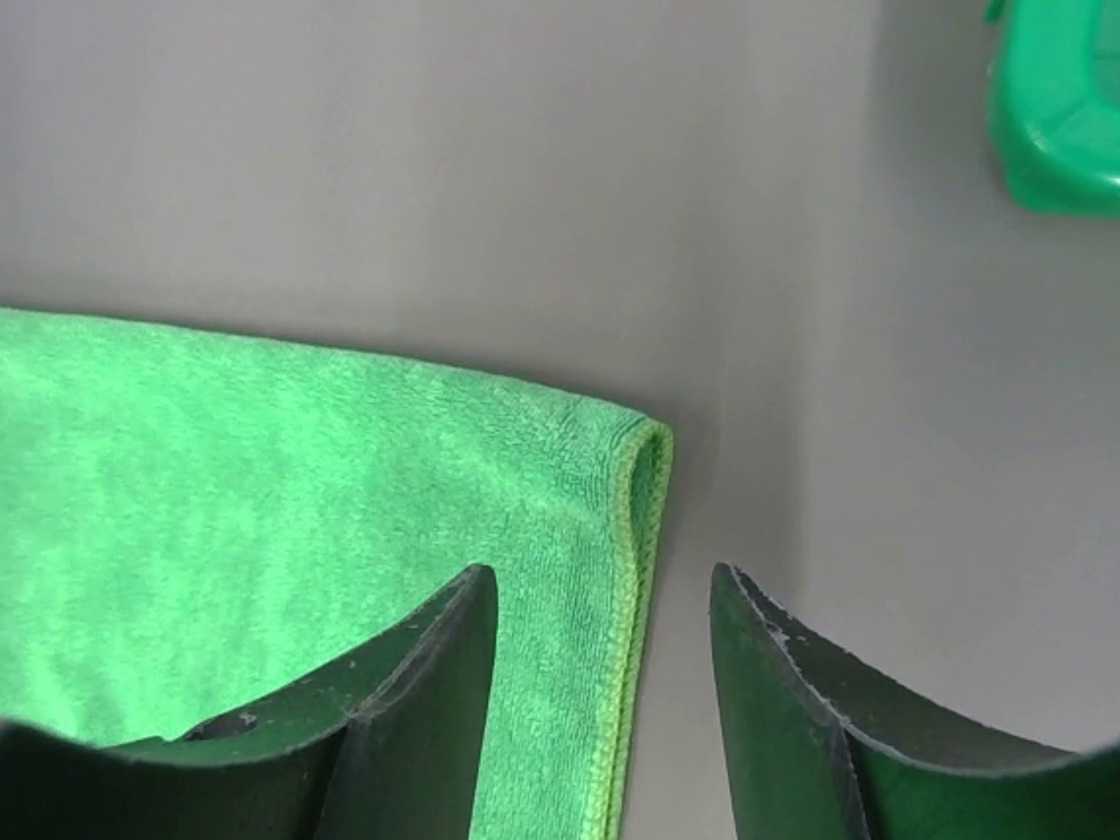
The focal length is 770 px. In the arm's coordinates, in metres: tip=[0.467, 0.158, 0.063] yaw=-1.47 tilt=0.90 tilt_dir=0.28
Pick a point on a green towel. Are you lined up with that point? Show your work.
Green towel: at (222, 509)
Where the gripper would land if lowered vertically: (638, 562)
Gap right in the image ≈ -0.118 m
Gap up in the image ≈ 0.011 m
Image right, in the arm's axes = (cos(yaw), sin(yaw)) = (cos(-1.47), sin(-1.47)) = (0.101, -0.995)
Image up, in the arm's axes = (-sin(yaw), cos(yaw)) = (0.995, 0.101)
Move = gap right * image right + gap up * image up = -0.118 * (0.101, -0.995) + 0.011 * (0.995, 0.101) = (-0.001, 0.119) m
Target = tip + move = (0.467, 0.158) + (-0.001, 0.119) = (0.466, 0.277) m
Length of the move = sqrt((-0.001)^2 + 0.119^2) = 0.119 m
Lined up (within 0.02 m)? 0.119 >= 0.02, so no
